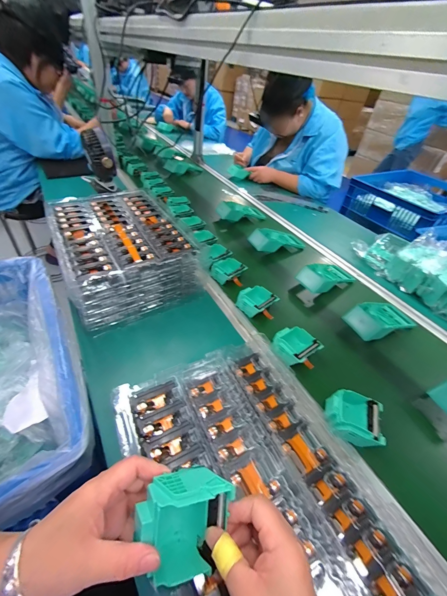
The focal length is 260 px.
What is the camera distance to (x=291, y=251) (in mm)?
884

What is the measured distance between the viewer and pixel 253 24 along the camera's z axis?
377 mm

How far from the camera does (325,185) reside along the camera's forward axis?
1233mm

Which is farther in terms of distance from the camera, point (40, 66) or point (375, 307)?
point (40, 66)

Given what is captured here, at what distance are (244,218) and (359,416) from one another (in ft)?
2.58

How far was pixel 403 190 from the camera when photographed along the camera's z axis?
1.74 metres

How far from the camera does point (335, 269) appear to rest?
0.79 metres

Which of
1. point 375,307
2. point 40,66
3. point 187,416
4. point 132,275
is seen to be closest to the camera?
point 187,416

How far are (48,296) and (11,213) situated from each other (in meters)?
1.24

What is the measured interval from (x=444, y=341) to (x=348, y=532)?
1.856ft

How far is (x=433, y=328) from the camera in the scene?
687 millimetres

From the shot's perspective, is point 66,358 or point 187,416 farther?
point 66,358

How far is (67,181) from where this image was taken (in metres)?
1.05

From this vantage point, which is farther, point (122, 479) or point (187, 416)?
point (187, 416)

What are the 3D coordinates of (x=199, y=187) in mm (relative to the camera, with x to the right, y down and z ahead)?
(-131, -609, 1436)

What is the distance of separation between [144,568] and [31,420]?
372mm

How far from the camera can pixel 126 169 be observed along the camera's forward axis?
1206mm

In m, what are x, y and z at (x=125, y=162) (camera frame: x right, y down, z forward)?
(-0.487, -0.672, 1.289)

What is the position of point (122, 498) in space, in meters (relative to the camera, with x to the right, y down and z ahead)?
(-0.094, 0.187, 0.243)

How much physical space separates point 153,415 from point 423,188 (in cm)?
217.0

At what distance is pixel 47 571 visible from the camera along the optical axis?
0.19 meters

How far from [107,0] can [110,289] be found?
1.36 meters

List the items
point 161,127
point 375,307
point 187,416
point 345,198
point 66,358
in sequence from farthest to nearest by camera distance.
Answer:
point 161,127
point 345,198
point 375,307
point 66,358
point 187,416
